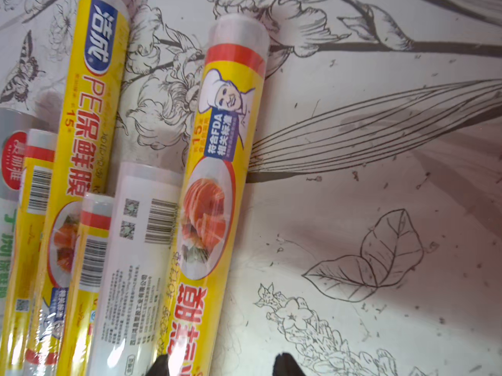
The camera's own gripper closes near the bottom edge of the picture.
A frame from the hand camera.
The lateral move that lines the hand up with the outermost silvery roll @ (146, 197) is 50 millimeters to the left.
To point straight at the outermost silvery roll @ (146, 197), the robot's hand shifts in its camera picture up.
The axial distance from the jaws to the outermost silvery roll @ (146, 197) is 92 millimeters.
